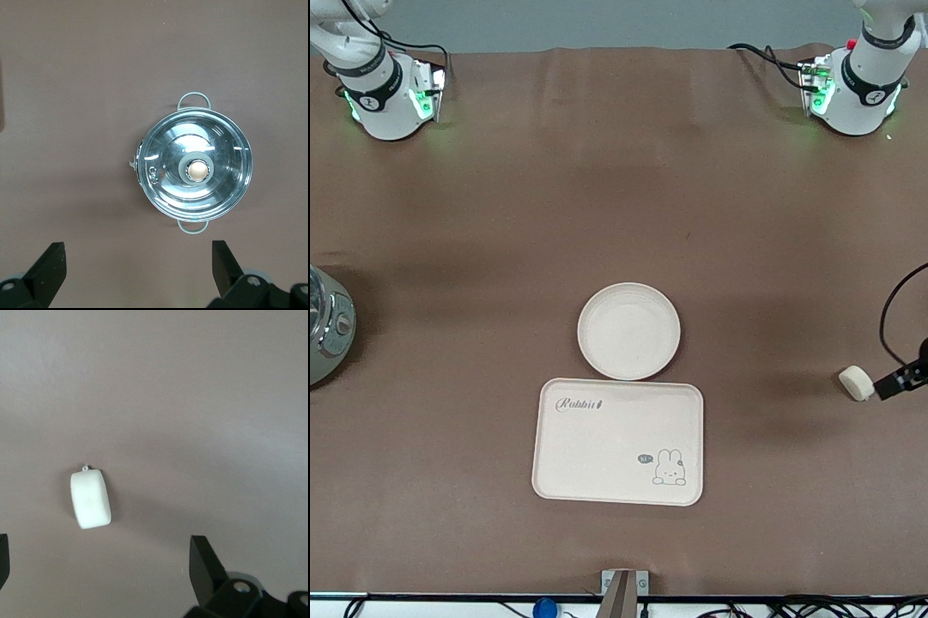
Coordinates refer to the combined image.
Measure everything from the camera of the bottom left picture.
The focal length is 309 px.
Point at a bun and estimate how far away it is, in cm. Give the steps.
Pixel: (90, 497)
Edge pixels: (83, 466), (95, 527)
Size in the image = √((95 - 83)² + (527 - 466)²) = 62 px
Physical size ≈ 7.0 cm
Depth = focal length · physical size / size in the image = 309 · 7.0 / 62 = 34.9 cm
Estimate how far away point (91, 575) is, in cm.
37.5
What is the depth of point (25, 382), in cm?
34.6
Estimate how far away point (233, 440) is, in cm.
36.0
